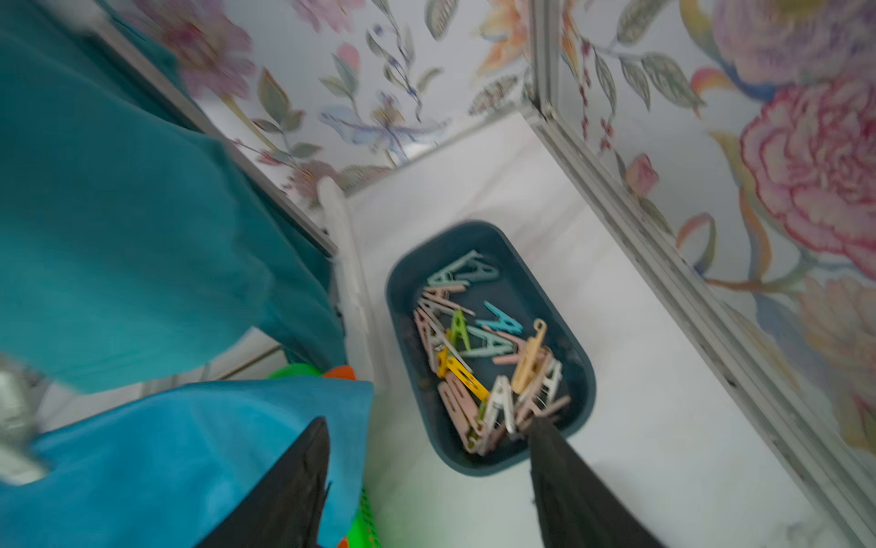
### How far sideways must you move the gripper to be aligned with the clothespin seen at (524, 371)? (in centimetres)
10.2 cm to the right

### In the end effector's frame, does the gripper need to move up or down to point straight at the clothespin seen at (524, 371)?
down

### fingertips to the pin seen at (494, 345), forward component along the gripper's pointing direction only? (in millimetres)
224 mm

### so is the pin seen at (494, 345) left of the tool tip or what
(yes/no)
no

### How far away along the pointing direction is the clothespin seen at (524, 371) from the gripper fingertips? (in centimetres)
18.3 cm

